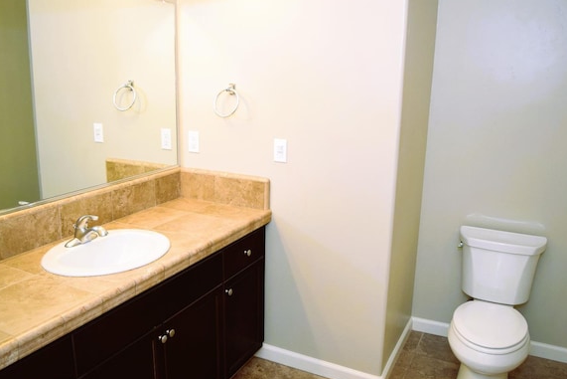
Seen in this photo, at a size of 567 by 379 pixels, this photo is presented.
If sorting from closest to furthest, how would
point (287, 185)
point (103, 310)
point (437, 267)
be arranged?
point (103, 310) → point (287, 185) → point (437, 267)

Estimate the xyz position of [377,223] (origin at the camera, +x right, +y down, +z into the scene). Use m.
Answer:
(0.46, 0.16, 2.21)

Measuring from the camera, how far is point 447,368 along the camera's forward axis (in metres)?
2.59

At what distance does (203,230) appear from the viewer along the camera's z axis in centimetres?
209

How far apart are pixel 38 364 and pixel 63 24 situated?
1407 millimetres

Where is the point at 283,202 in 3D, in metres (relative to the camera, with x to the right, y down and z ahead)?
(0.00, 0.07, 2.40)

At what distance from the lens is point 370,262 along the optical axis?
88.9 inches

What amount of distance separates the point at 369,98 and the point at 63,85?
1.36 m

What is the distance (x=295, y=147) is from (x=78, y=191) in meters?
1.03

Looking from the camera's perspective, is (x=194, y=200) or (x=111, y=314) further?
(x=194, y=200)

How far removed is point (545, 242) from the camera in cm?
248

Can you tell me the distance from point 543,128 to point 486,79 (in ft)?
1.35

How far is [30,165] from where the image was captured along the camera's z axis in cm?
189

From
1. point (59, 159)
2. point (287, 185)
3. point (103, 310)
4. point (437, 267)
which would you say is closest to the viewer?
point (103, 310)

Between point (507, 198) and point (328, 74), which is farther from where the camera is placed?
point (507, 198)

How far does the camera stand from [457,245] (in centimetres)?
278

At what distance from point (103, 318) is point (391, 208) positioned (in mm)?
1322

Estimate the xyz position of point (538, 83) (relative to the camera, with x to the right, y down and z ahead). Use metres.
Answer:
(1.38, -0.57, 2.45)

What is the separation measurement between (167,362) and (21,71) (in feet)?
4.21

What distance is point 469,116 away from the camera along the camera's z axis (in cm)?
262

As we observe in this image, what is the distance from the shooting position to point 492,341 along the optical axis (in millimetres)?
2107

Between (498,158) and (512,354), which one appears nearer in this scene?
(512,354)

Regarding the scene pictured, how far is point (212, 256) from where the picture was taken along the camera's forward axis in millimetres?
2020
